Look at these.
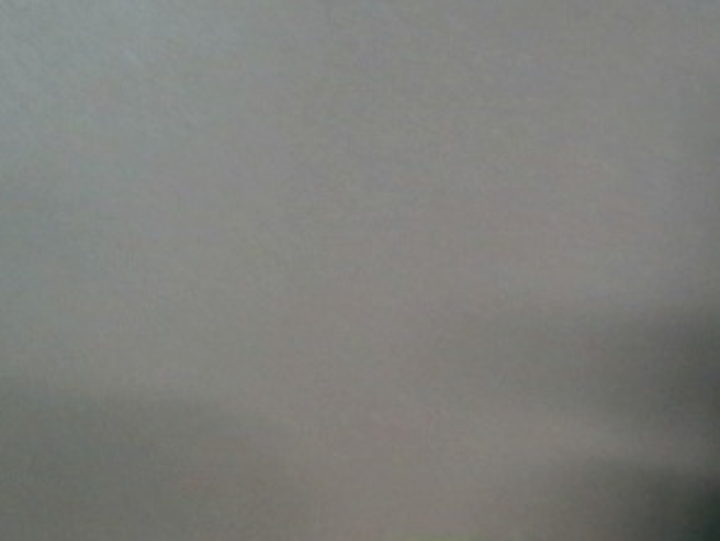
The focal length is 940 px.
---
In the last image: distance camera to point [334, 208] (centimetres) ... 28.4
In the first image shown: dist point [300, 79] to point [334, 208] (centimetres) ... 3.7
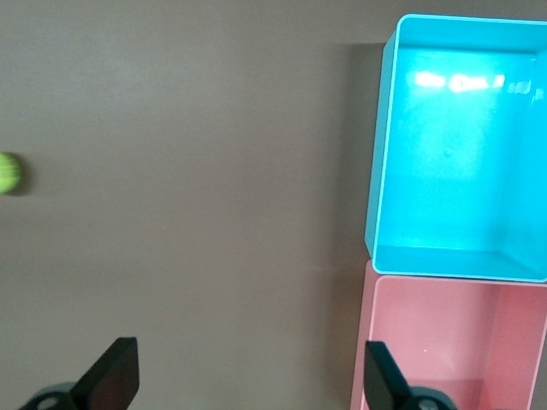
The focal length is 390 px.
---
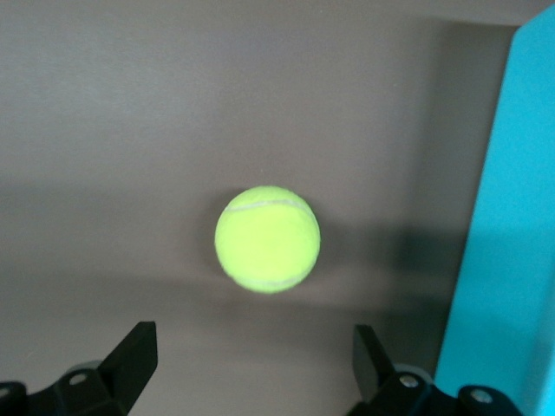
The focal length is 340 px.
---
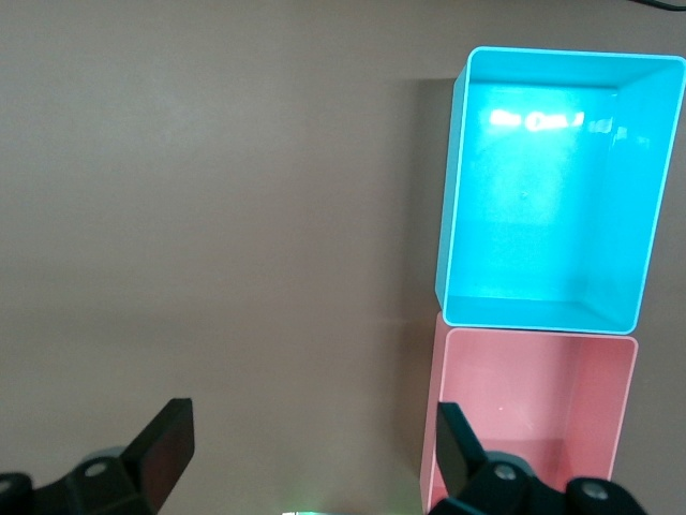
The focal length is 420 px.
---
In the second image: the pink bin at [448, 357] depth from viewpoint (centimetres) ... 63.3
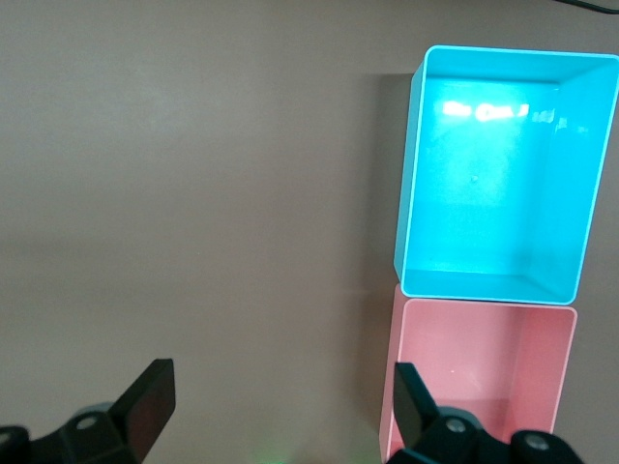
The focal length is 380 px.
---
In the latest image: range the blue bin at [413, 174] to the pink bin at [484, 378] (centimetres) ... 39.7
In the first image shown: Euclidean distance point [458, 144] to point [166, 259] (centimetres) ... 9.2
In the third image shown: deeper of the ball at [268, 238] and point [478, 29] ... point [478, 29]
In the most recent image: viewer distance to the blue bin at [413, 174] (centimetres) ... 48.4
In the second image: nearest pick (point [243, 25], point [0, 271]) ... point [243, 25]
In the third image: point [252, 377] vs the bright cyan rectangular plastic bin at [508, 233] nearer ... bright cyan rectangular plastic bin at [508, 233]
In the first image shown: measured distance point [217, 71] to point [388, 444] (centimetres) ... 11.9
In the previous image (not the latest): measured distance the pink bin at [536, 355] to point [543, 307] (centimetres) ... 8.7
